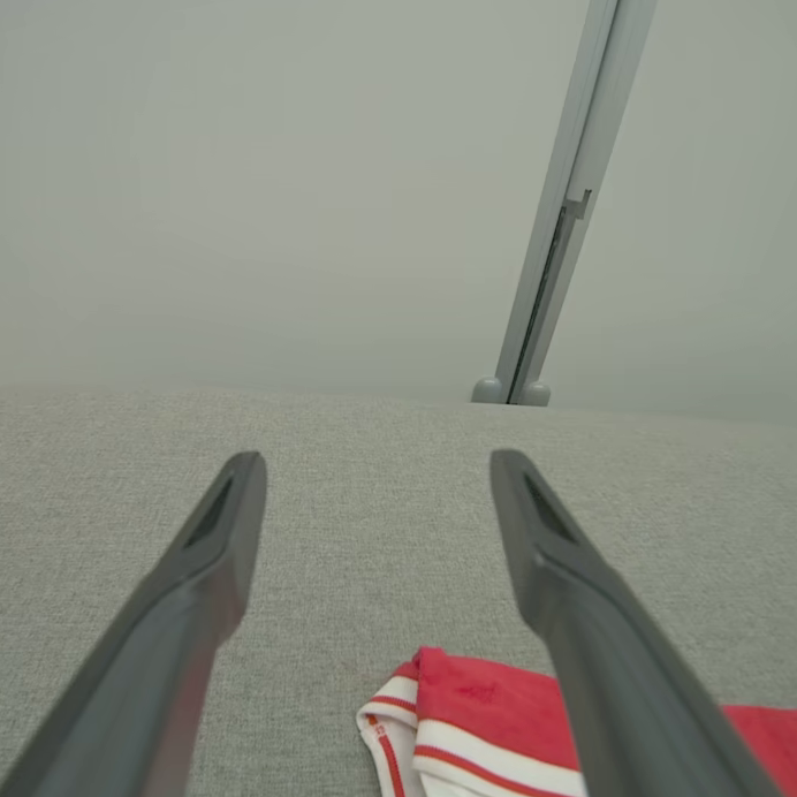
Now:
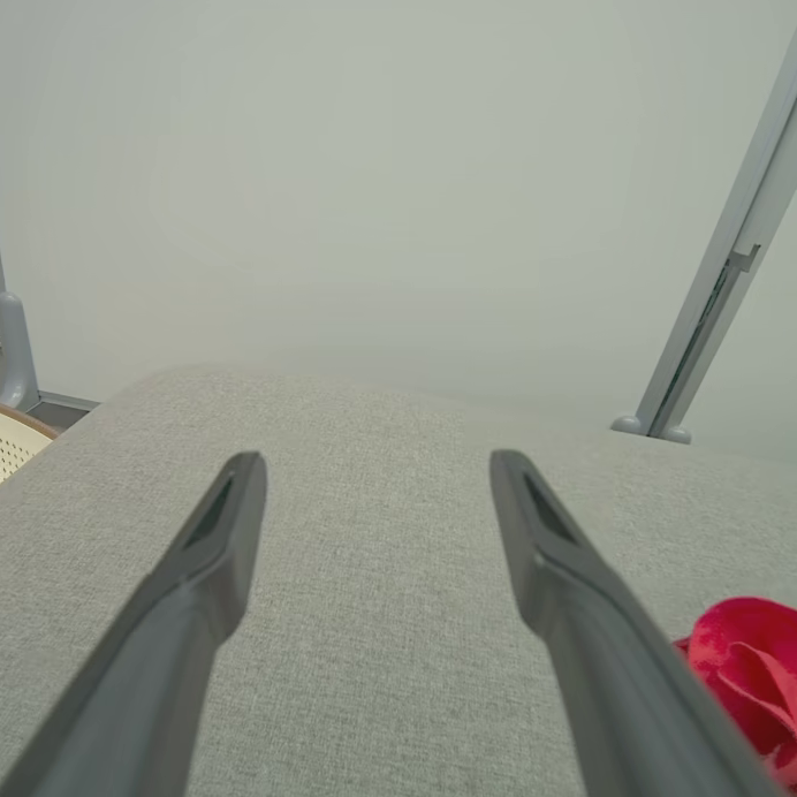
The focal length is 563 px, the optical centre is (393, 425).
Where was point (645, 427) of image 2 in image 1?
[506, 388]
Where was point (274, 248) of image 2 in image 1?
[72, 238]
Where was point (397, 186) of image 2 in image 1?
[204, 154]
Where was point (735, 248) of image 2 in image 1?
[567, 195]
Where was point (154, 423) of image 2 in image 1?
out of view
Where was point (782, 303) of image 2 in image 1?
[619, 248]
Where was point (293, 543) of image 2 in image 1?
[51, 627]
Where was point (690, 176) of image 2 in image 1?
[515, 124]
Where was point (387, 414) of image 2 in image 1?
[199, 425]
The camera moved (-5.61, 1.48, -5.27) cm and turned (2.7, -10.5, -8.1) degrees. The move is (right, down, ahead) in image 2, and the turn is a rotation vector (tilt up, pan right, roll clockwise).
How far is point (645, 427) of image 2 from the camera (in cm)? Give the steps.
In image 1: (506, 388)
Lens distortion: small
Corrected for the turn = (506, 388) rotated by (-2.7, 10.5, 8.1) degrees = (621, 438)
Parallax in x = 621 - 645 = -24 px
Pixels from centre = 621 - 393 = 228 px
Depth = (focal length × move right - pixels from centre × move ahead) / parallax = (563 × (-5.61) - 228 × (-5.27)) / (-24) = (-3158.43 - (-1201.56)) / (-24) = -1956.87 / (-24) = 81.5 cm
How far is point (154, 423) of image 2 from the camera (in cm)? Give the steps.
In image 1: out of view, so can't triangulate
Estimated depth ≈ 40.5 cm
